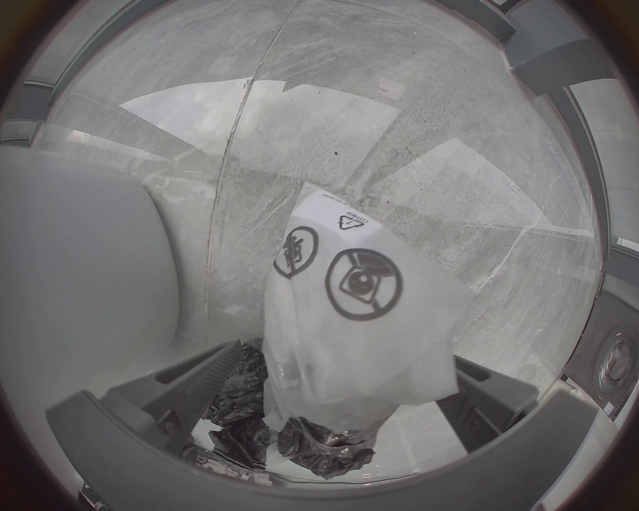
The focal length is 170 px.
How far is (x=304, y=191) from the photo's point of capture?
104 mm

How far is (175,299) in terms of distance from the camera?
125mm
